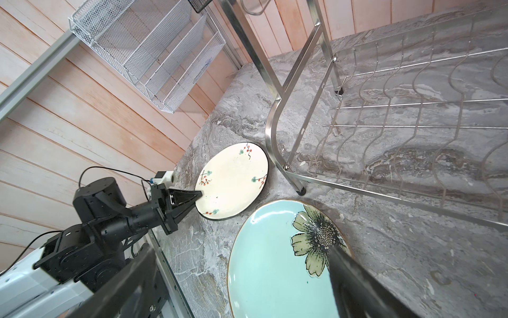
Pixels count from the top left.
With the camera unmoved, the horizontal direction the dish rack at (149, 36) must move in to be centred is right.
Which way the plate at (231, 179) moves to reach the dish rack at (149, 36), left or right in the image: left.
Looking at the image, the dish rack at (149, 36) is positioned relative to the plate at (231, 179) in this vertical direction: up.
